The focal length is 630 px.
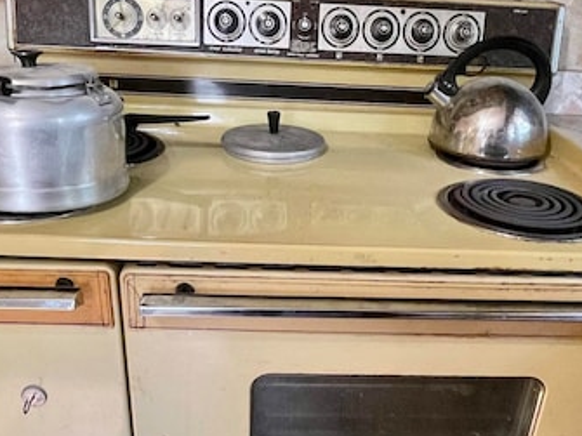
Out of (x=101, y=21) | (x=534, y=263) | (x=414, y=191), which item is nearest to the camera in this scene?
(x=534, y=263)

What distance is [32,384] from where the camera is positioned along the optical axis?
869 millimetres

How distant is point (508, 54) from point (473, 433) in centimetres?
74

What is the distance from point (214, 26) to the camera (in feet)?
4.03

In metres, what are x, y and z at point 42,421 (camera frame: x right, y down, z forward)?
(-0.35, 0.29, 0.89)

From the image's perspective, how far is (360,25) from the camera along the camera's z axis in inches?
48.8

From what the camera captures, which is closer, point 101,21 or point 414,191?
point 414,191

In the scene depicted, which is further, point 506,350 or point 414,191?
point 414,191

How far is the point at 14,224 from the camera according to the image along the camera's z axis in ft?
2.70

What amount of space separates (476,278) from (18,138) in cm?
60

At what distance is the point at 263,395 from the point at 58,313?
0.34 metres

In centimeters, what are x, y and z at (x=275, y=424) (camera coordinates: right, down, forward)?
(-2, 33, 99)

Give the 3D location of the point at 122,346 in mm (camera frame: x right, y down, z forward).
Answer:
(-227, 174, 852)

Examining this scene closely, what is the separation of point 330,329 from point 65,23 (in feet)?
2.60

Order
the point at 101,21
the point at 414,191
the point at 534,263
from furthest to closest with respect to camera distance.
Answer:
1. the point at 101,21
2. the point at 414,191
3. the point at 534,263

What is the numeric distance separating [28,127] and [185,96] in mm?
520

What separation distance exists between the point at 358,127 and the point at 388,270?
0.55m

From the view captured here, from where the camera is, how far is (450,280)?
82 centimetres

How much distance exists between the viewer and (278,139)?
3.78 feet

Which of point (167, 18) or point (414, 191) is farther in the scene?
point (167, 18)

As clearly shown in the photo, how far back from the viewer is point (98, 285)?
0.82 meters

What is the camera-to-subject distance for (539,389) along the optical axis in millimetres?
903

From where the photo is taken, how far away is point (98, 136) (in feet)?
2.74
